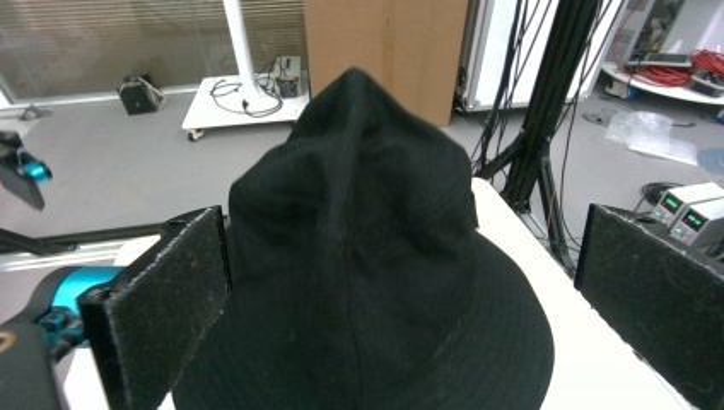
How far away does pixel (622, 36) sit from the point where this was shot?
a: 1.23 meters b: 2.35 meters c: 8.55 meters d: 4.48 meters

b

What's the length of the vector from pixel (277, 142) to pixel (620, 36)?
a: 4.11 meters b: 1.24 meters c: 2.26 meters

c

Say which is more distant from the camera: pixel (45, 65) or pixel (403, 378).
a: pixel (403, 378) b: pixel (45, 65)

b

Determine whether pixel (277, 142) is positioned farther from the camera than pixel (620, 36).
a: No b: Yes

a

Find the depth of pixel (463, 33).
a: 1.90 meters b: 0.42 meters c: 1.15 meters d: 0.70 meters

a

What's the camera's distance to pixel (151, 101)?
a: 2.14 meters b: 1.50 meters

a

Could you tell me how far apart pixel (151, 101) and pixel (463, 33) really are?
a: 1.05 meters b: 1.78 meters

b

